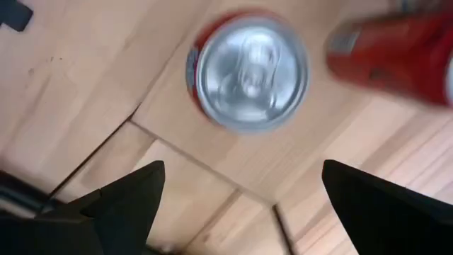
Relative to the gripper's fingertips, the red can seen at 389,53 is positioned 9.9 cm right, 4.9 cm up and 6.4 cm forward.
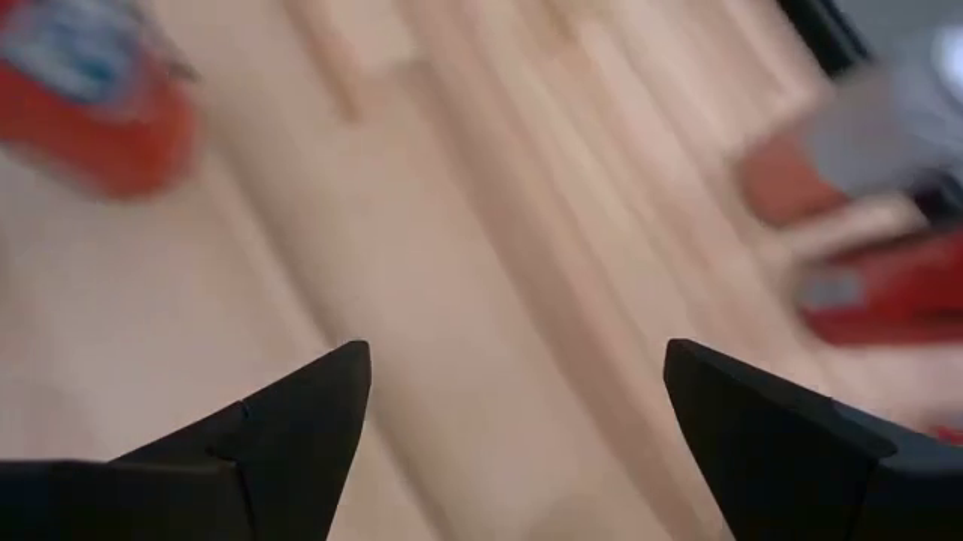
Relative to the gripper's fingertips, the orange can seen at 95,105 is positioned 13.6 cm left, 5.1 cm up and 7.1 cm forward.
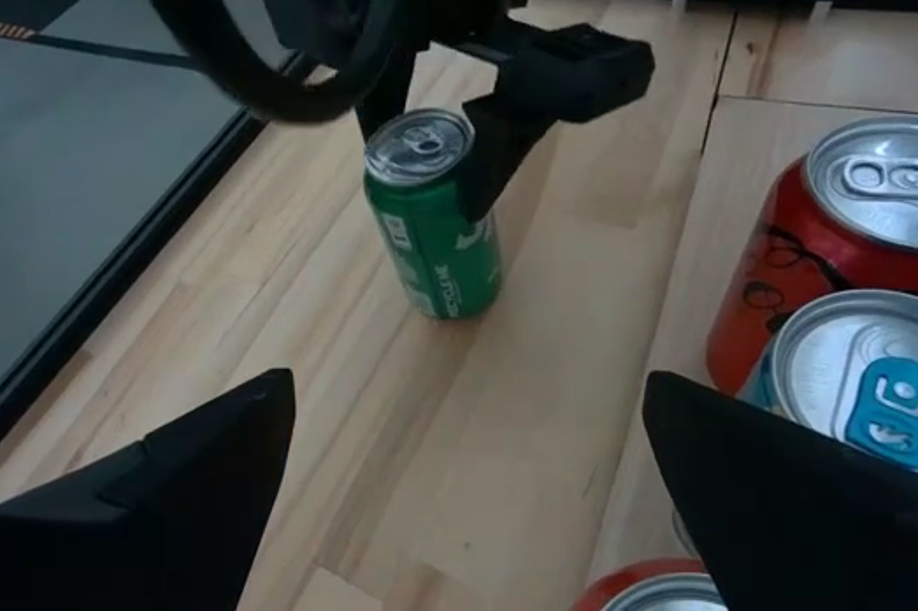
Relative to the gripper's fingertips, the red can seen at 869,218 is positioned 11.7 cm right, 2.3 cm up and 6.3 cm forward.
